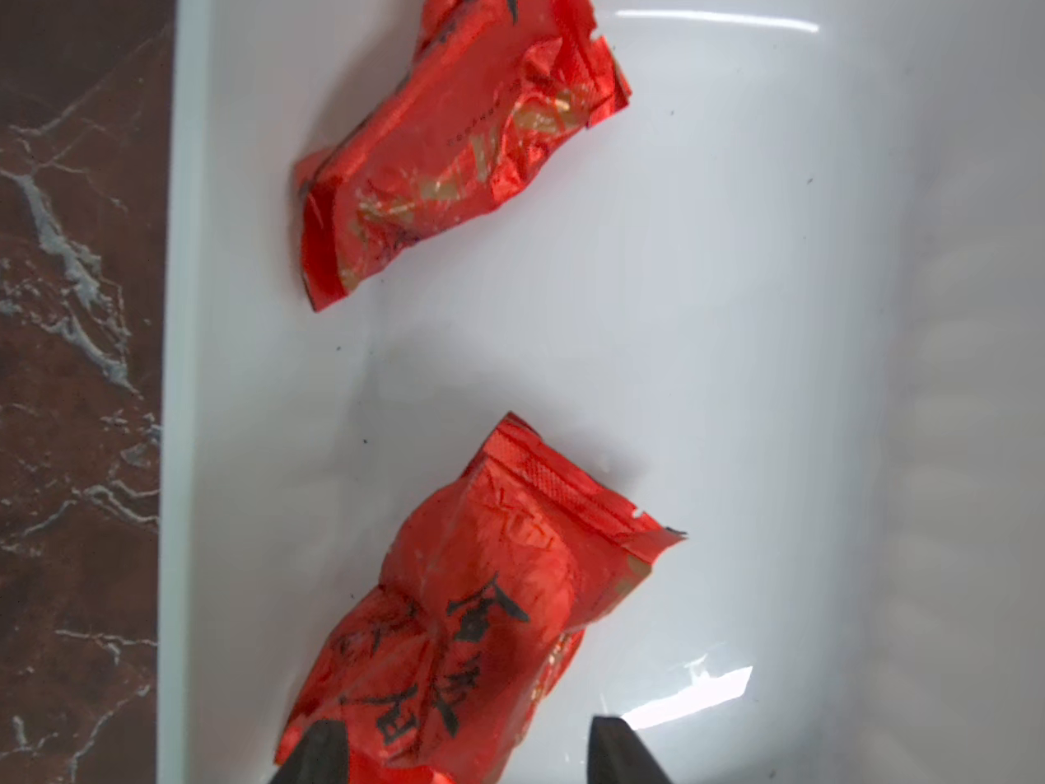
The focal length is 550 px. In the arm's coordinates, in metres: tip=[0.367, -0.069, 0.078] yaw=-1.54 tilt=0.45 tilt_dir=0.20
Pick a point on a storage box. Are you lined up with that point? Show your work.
Storage box: at (874, 347)
Going straight down, the gripper lands at: (473, 688)
Error right in the image ~ 0.098 m
Error up in the image ~ 0.067 m
Image right, in the arm's axes = (cos(yaw), sin(yaw)) = (cos(-1.54), sin(-1.54)) = (0.031, -1.000)
Image up, in the arm's axes = (-sin(yaw), cos(yaw)) = (1.000, 0.031)
Move = error right * image right + error up * image up = 0.098 * (0.031, -1.000) + 0.067 * (1.000, 0.031) = (0.070, -0.096) m
Goal = tip + move = (0.367, -0.069) + (0.070, -0.096) = (0.437, -0.165) m
Length of the move = sqrt(0.070**2 + (-0.096)**2) = 0.119 m
Lined up (within 0.02 m)? 0.119 >= 0.02, so no
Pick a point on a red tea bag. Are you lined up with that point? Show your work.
Red tea bag: at (472, 612)
Going straight down, the gripper lands at: (473, 688)
Error right in the image ~ -0.001 m
Error up in the image ~ 0.015 m
Image right, in the arm's axes = (cos(yaw), sin(yaw)) = (cos(-1.54), sin(-1.54)) = (0.031, -1.000)
Image up, in the arm's axes = (-sin(yaw), cos(yaw)) = (1.000, 0.031)
Move = error right * image right + error up * image up = -0.001 * (0.031, -1.000) + 0.015 * (1.000, 0.031) = (0.015, 0.001) m
Goal = tip + move = (0.367, -0.069) + (0.015, 0.001) = (0.382, -0.068) m
Length of the move = sqrt(0.015**2 + 0.001**2) = 0.015 m
Lined up (within 0.02 m)? 0.015 < 0.02, so yes
